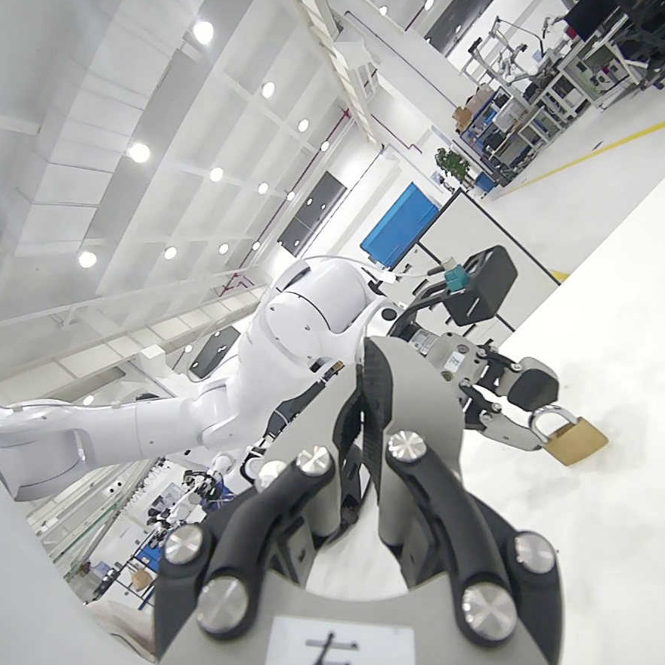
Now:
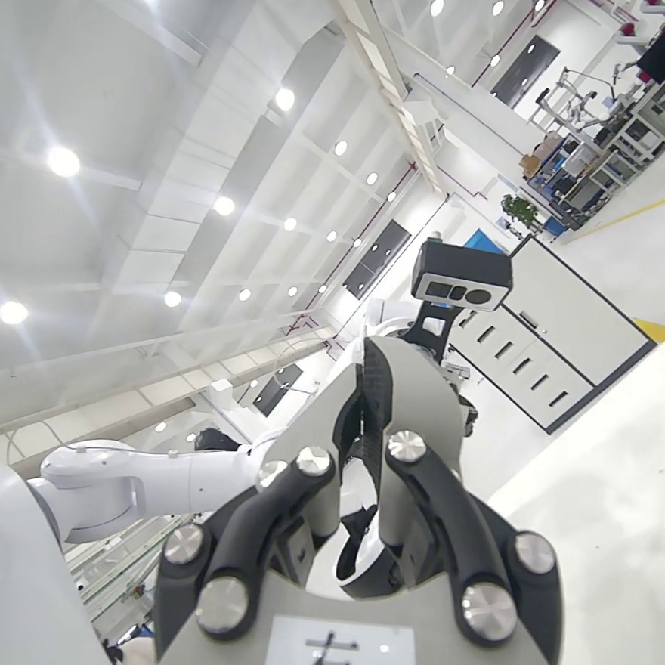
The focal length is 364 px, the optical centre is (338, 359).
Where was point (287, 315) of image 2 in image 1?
[219, 274]
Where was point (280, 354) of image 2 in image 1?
[215, 317]
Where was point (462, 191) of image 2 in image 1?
[397, 143]
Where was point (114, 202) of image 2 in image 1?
[11, 148]
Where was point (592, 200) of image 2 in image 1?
[519, 156]
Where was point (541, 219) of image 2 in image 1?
[473, 174]
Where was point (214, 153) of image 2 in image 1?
[125, 92]
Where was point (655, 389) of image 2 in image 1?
[555, 318]
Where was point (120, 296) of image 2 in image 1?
[28, 257]
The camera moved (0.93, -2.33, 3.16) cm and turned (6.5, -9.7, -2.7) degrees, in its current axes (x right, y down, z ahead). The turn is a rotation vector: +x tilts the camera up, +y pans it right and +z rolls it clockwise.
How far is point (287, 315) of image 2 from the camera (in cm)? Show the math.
Match in image 1: (219, 274)
Lens distortion: small
Without the rotation = (219, 274) rotated by (-6.5, 9.7, 2.7) degrees = (289, 315)
Parallax in x = 289 − 287 = 2 px, too small to triangulate
Depth ≈ 653.4 cm
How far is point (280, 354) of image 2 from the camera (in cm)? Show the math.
Match in image 1: (215, 317)
Lens distortion: small
Without the rotation = (215, 317) rotated by (-6.5, 9.7, 2.7) degrees = (282, 355)
Parallax in x = 282 − 280 = 2 px, too small to triangulate
Depth ≈ 650.4 cm
